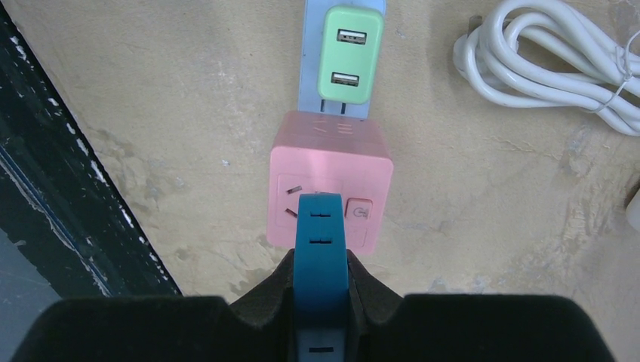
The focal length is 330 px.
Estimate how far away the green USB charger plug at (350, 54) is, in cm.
14.5
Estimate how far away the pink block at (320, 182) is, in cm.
15.9
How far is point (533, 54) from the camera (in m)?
0.208
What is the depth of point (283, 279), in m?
0.091
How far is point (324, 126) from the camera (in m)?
0.181
